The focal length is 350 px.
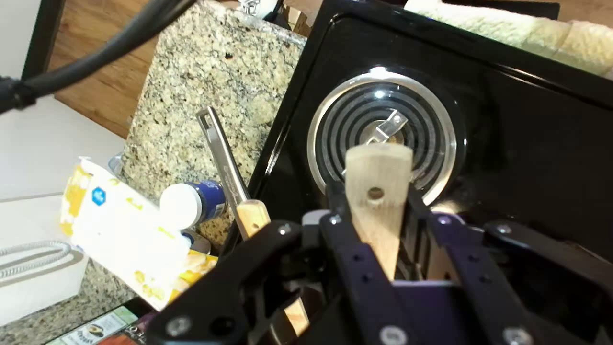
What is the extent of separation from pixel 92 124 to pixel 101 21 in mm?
492

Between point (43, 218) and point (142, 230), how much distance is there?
52.1cm

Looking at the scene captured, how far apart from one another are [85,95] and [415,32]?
1853 millimetres

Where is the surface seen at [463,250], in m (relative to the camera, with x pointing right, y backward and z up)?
(0.046, -0.104, -0.023)

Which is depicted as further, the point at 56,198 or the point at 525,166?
the point at 56,198

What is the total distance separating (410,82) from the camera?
400 millimetres

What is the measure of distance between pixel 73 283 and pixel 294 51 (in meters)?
0.651

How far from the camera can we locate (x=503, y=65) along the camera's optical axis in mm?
381

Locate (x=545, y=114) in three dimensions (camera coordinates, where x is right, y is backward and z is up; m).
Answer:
(0.253, -0.375, 0.063)

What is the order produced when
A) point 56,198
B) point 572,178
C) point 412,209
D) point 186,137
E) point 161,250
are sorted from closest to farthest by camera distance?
point 412,209
point 572,178
point 161,250
point 186,137
point 56,198

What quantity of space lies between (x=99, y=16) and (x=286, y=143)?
169.8 centimetres

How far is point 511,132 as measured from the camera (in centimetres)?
38.8

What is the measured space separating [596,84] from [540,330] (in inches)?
15.46

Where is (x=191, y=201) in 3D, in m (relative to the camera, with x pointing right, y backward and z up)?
(-0.168, -0.501, -0.040)

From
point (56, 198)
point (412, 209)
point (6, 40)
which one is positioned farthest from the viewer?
point (6, 40)

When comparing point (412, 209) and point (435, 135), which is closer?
point (412, 209)

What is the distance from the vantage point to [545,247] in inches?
4.43

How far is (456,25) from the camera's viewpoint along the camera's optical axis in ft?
1.497

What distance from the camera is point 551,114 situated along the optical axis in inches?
14.72

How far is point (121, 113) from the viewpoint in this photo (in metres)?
1.703

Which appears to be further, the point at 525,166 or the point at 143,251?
the point at 143,251

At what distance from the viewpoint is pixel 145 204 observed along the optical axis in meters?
0.576

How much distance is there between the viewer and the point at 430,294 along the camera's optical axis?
94 mm
